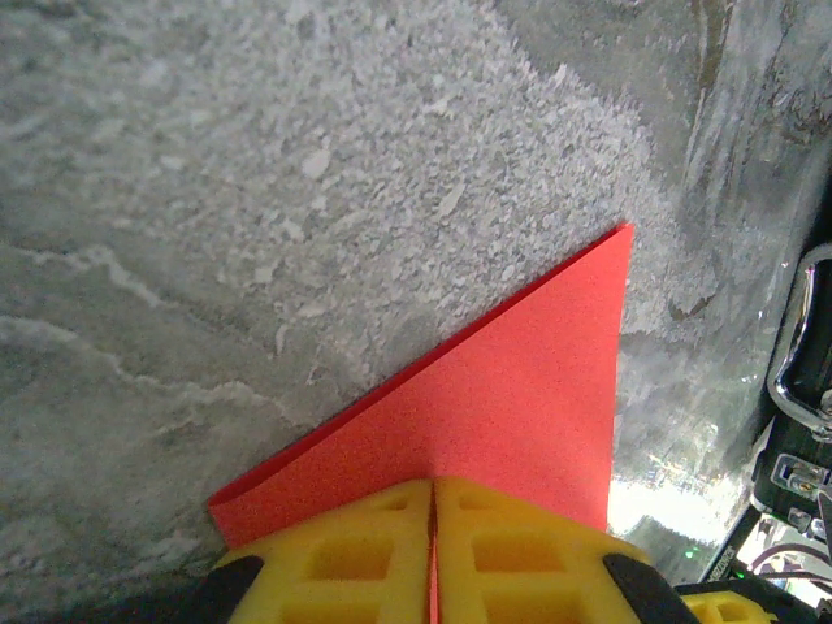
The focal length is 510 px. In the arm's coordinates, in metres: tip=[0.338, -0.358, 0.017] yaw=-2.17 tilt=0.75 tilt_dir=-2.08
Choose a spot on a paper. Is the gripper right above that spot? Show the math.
Paper: at (521, 389)
Going straight down, the gripper lands at: (426, 502)
Offset right in the picture ≈ 0.025 m
Offset up in the picture ≈ 0.015 m
Picture right, in the arm's axes = (cos(yaw), sin(yaw)) = (cos(-2.17), sin(-2.17)) = (-0.564, -0.826)
Picture up, in the arm's axes = (-sin(yaw), cos(yaw)) = (0.826, -0.564)
Move = offset right · picture right + offset up · picture up = 0.025 · (-0.564, -0.826) + 0.015 · (0.826, -0.564) = (-0.002, -0.029) m
New position = tip + move = (0.338, -0.358) + (-0.002, -0.029) = (0.336, -0.387) m
Length of the move = √((-0.002)² + (-0.029)²) = 0.029 m
Lined up (within 0.02 m)? 0.029 ≥ 0.02, so no
